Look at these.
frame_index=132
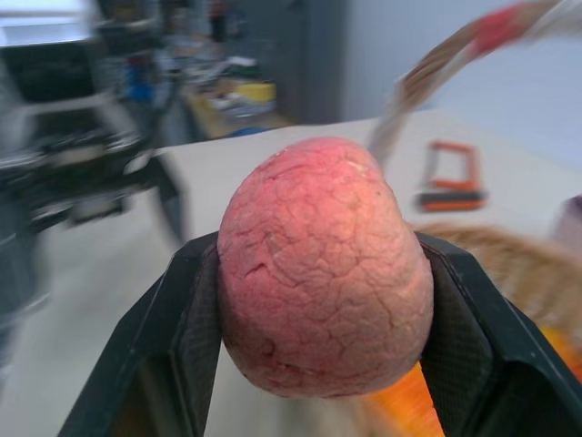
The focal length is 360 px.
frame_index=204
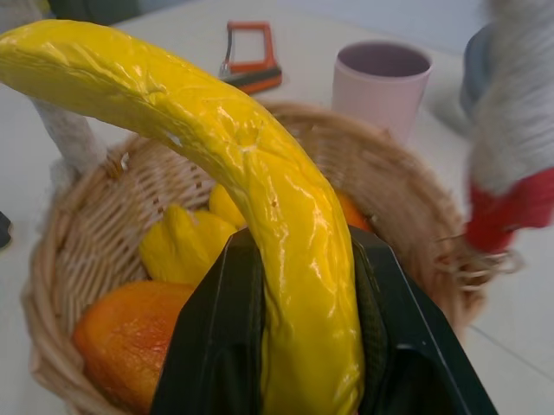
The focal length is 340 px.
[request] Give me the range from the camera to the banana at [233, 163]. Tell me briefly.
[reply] About 7.3 centimetres.
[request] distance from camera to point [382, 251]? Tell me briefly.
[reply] Close to 7.2 centimetres.
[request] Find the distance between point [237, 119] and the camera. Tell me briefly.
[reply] The camera is 7.6 centimetres from point [237, 119].
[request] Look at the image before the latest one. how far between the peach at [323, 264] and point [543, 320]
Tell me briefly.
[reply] Estimated: 27.7 centimetres.
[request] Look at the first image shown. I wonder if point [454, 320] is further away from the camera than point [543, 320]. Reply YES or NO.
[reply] NO.
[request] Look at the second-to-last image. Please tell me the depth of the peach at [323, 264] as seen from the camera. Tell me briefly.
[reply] The peach at [323, 264] sits about 6.5 centimetres away.
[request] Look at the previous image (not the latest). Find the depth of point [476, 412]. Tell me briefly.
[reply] Roughly 6.1 centimetres from the viewpoint.
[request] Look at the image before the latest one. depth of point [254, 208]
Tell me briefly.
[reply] Roughly 7.5 centimetres from the viewpoint.
